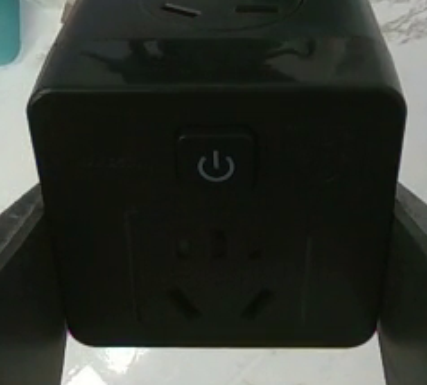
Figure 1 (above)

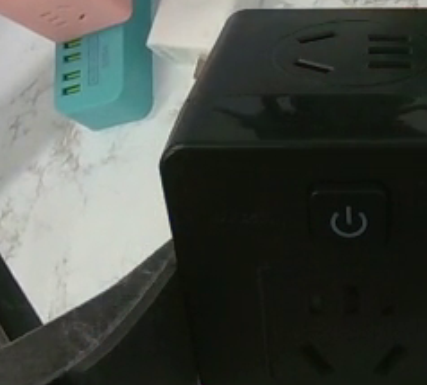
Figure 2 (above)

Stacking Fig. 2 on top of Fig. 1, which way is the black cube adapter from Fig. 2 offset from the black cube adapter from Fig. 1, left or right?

Right.

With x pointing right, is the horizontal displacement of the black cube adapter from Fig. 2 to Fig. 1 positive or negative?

Negative.

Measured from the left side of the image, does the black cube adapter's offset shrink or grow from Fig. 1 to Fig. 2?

Grow.

